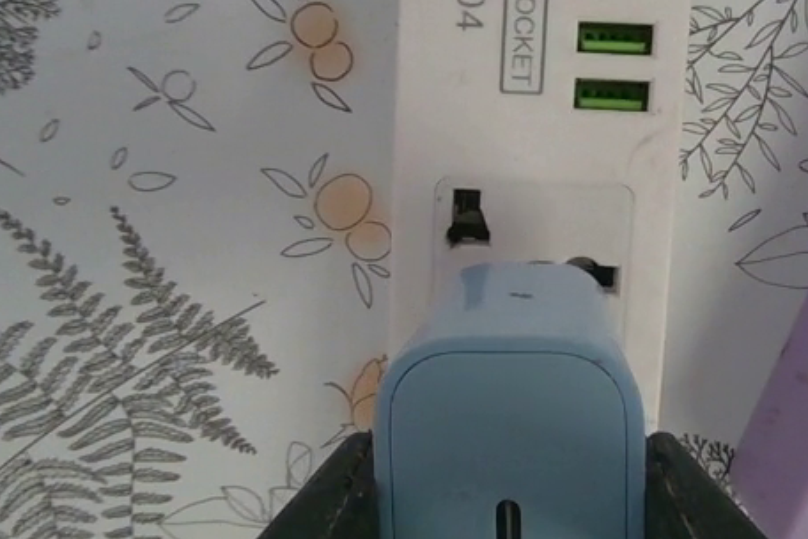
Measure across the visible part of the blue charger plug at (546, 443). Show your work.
Actual span: about 2.7 cm
Edges: (374, 443), (644, 443)
Apparent span = 644 - 374 = 270 px
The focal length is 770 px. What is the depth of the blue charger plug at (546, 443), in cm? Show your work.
Distance = focal length * actual span / apparent span = 770 * 2.7 / 270 = 7.7 cm
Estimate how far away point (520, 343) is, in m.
0.08
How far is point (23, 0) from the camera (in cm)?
15.7
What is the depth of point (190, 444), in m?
0.17
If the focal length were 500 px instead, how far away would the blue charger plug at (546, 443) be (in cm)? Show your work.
Distance = focal length * actual span / apparent span = 500 * 2.7 / 270 = 5.0 cm
